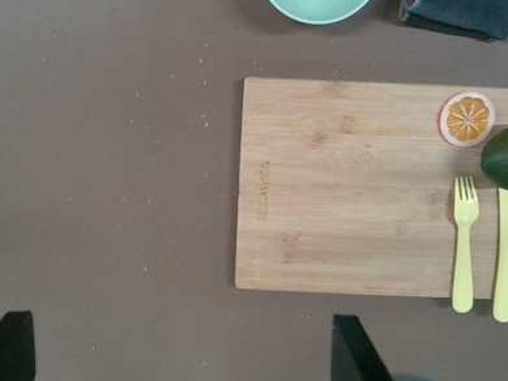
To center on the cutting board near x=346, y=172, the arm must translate right.
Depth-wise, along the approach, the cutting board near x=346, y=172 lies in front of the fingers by 0.376 m.
